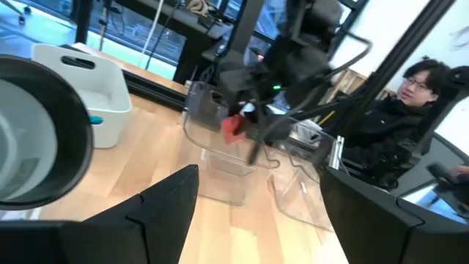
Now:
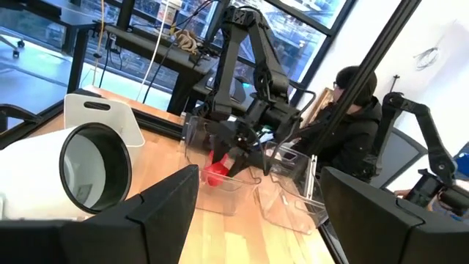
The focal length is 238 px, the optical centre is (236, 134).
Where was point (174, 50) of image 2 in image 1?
[181, 11]
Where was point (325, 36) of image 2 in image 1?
[349, 9]
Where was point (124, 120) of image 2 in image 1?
[113, 83]
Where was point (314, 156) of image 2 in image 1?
[340, 137]
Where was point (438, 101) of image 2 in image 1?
out of view
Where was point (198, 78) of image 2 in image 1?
[208, 44]
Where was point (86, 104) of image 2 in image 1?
[63, 59]
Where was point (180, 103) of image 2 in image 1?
[187, 74]
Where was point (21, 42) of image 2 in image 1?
[27, 8]
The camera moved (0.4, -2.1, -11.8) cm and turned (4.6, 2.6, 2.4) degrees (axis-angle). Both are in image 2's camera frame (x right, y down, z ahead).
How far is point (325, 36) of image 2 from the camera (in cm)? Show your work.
Match in image 1: (349, 9)
Lens distortion: small
Corrected for the turn = (349, 9) rotated by (-4.6, -2.6, -2.4) degrees = (327, 30)
Disparity in y = 30 - 36 = -6 px, too small to triangulate
Depth by eye: about 332.7 cm
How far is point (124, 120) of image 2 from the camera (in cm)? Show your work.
Match in image 1: (113, 83)
Lens distortion: small
Corrected for the turn = (113, 83) rotated by (-4.6, -2.6, -2.4) degrees = (99, 107)
Disparity in x = 99 - 124 = -25 px
Pixels from centre = 99 - 236 = -137 px
Depth = (focal length * move right - pixels from centre * move ahead) / disparity = (238 * 0.4 - (-137) * (-11.8)) / (-25) = (95.2 - 1616.6) / (-25) = -1521.4 / (-25) = 60.9 cm
